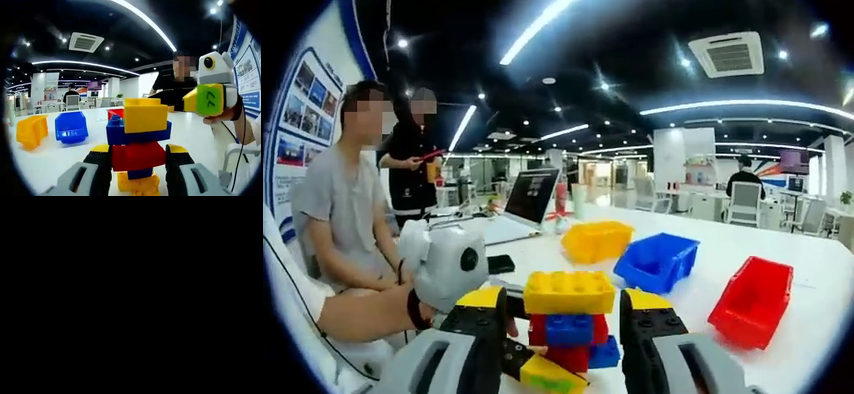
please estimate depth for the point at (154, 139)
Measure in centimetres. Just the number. 9
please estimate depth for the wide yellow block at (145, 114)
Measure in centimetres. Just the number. 7
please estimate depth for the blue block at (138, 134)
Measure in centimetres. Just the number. 8
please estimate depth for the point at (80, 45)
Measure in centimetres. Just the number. 162
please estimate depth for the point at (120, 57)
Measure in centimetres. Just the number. 350
